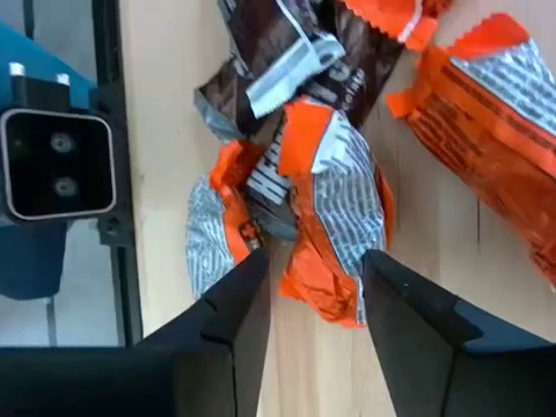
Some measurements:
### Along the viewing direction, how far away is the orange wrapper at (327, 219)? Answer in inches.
Roughly 4 in.

